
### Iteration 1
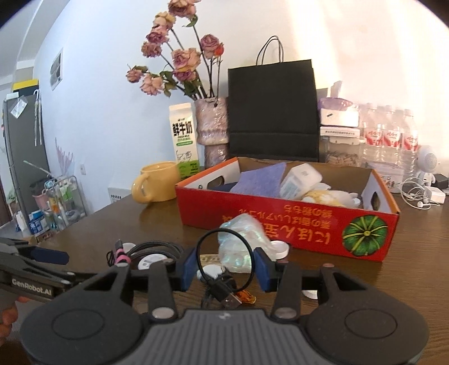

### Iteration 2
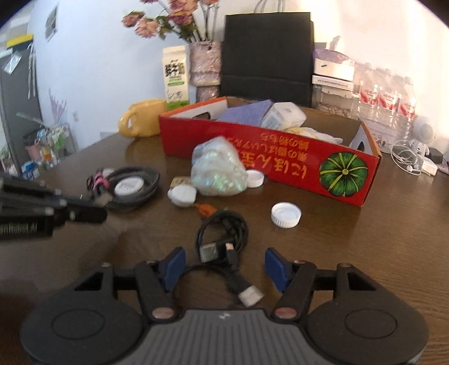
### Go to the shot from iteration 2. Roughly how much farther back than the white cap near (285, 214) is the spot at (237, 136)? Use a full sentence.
The additional distance from the camera to the spot at (237, 136), beyond the white cap near (285, 214), is 2.3in.

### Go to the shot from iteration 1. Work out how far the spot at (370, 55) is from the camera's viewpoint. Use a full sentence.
From where the picture was taken, the spot at (370, 55) is about 15.2in away.

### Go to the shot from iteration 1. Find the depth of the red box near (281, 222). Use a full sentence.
The red box near (281, 222) has a depth from the camera of 10.3in.

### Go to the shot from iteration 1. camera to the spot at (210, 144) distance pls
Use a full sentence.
The spot at (210, 144) lies at roughly 24.5in from the camera.

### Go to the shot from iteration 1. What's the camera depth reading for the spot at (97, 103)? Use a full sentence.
The picture puts the spot at (97, 103) at a depth of 39.8in.

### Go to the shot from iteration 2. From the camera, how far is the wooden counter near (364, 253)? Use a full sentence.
The depth at the wooden counter near (364, 253) is 6.6in.

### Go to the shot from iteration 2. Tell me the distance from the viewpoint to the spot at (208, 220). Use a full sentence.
In camera coordinates, the spot at (208, 220) has a depth of 7.1in.

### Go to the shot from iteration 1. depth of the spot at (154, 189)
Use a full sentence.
The spot at (154, 189) sits 18.2in from the camera.

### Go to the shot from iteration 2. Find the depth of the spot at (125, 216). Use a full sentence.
The depth of the spot at (125, 216) is 8.6in.

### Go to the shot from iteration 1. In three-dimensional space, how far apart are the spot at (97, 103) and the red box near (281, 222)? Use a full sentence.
Measured point to point, the spot at (97, 103) and the red box near (281, 222) are 51.5in apart.

